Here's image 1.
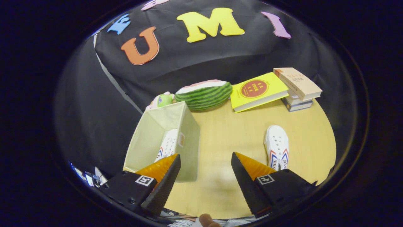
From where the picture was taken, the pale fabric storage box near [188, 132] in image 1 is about 30.5 cm away.
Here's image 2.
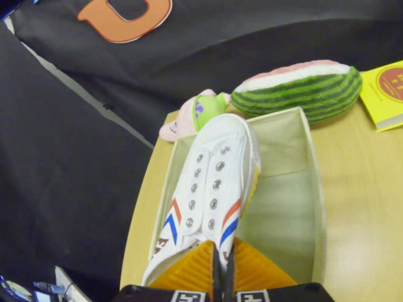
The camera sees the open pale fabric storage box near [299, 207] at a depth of 27.9 cm.
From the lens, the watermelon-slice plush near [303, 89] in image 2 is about 28.5 cm away.
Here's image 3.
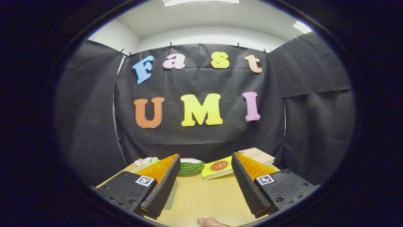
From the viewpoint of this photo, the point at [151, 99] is 86.4 cm away.
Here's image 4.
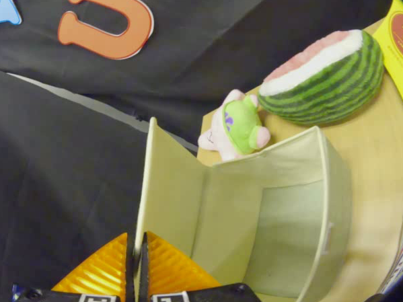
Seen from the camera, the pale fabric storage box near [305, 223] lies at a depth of 33.8 cm.
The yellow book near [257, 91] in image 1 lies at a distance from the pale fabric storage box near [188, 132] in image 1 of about 34.4 cm.
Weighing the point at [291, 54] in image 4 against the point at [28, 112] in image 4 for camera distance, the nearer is the point at [291, 54] in image 4.
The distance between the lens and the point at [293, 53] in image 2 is 44.9 cm.
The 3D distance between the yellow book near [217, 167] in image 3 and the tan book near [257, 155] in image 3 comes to 28.9 cm.
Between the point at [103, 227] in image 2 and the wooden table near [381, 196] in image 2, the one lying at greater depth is the point at [103, 227] in image 2.
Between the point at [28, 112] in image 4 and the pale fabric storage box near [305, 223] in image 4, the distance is 106.1 cm.
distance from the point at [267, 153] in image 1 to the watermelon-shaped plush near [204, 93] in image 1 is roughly 36.2 cm
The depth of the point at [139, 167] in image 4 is 95.8 cm.
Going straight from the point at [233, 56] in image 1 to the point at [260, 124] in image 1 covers 47.4 cm.
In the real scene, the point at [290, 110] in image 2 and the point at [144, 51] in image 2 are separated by 57.3 cm, point to point.
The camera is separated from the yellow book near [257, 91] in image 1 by 39.6 cm.
